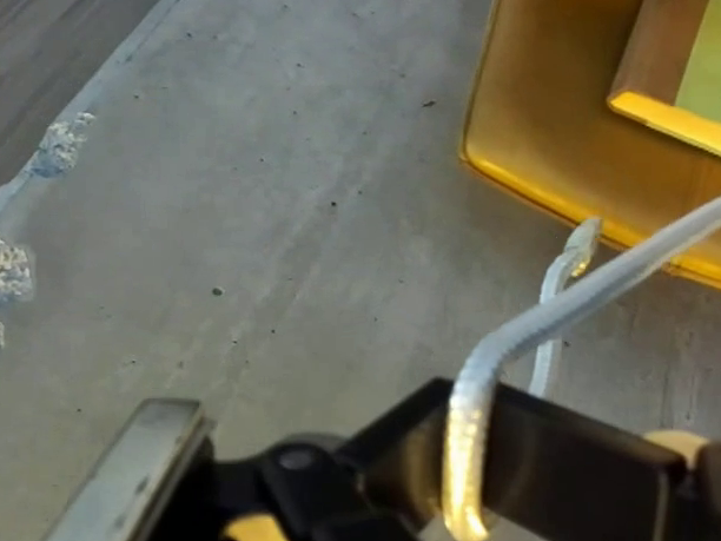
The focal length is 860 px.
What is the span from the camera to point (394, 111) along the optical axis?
86.8cm

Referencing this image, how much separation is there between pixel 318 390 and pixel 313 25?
0.407 meters

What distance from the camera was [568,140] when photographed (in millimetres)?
660

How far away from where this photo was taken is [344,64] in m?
0.879

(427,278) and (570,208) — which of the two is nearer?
(570,208)

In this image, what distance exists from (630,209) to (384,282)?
214 mm

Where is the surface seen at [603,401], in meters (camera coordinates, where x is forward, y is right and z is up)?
(0.775, 0.215, -0.117)

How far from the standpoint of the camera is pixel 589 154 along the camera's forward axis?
25.85 inches

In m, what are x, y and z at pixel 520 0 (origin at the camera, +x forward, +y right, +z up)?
(0.709, 0.125, 0.213)

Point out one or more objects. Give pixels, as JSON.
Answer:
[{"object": "rope", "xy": [688, 233]}]

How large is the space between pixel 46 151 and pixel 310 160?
23.1cm

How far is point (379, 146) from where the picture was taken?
83.6cm

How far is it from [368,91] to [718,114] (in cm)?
34.3

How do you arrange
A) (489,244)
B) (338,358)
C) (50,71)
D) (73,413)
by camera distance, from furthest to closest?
(50,71)
(489,244)
(338,358)
(73,413)

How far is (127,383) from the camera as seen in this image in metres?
0.623

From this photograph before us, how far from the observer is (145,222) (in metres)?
0.706

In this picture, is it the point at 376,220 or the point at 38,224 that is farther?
the point at 376,220

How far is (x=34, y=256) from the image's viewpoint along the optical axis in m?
0.654
